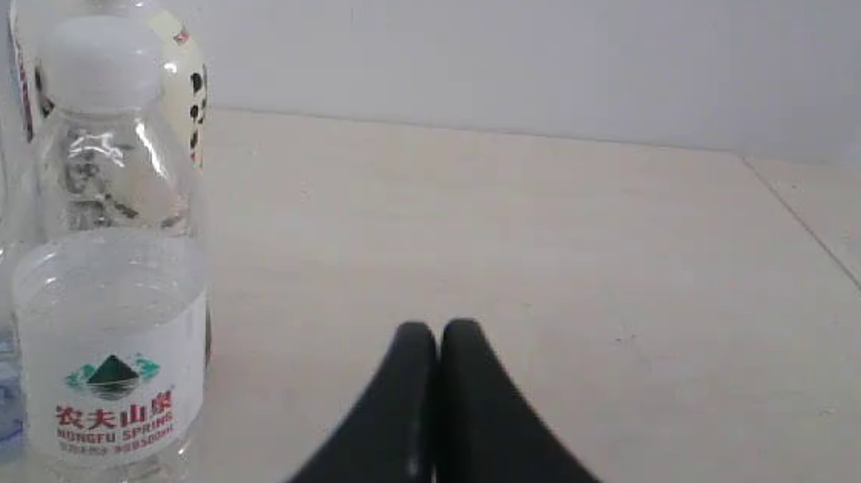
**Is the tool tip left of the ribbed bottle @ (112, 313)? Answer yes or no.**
no

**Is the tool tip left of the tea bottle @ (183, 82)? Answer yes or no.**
no

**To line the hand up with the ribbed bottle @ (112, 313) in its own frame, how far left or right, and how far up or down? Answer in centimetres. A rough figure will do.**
10 cm left; 5 cm down

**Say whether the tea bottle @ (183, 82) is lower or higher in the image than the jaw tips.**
higher

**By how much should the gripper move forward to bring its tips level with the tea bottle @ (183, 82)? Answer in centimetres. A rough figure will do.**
20 cm

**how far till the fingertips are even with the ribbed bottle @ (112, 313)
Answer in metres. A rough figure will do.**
0.11 m

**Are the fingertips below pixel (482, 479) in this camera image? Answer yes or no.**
no

